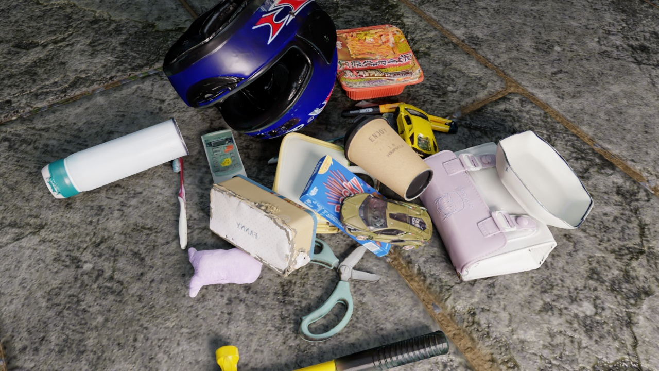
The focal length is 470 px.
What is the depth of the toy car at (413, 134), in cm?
82.9
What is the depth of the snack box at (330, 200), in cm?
72.0
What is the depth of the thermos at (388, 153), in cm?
74.4
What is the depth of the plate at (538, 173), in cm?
73.0
